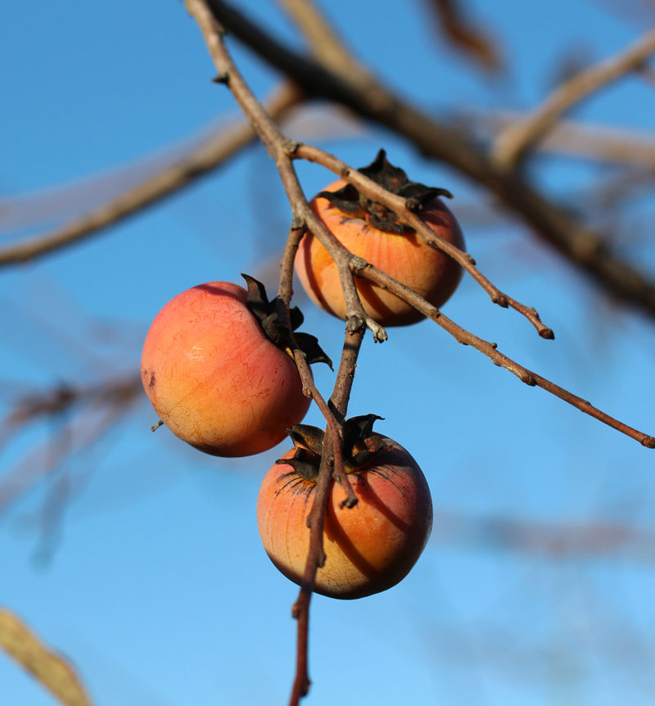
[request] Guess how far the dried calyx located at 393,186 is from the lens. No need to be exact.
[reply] 33 cm.
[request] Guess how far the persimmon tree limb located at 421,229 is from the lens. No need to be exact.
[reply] 28 cm.
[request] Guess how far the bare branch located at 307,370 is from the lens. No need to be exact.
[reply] 26 cm.
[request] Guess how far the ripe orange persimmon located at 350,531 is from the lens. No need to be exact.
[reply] 26 cm.
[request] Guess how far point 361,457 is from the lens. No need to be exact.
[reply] 27 cm.
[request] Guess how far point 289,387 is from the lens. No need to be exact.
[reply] 29 cm.
